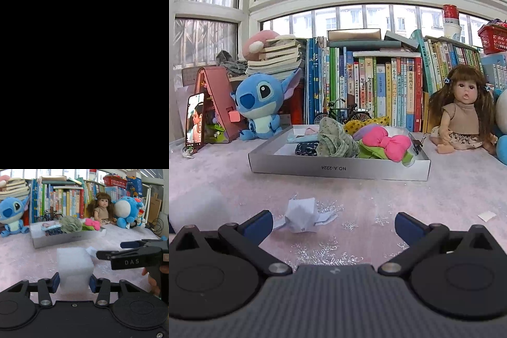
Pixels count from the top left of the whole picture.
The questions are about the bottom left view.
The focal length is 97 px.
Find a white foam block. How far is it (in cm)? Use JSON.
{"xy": [75, 265], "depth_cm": 12.0}
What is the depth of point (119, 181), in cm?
62.1
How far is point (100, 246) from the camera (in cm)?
31.9
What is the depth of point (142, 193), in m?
0.672
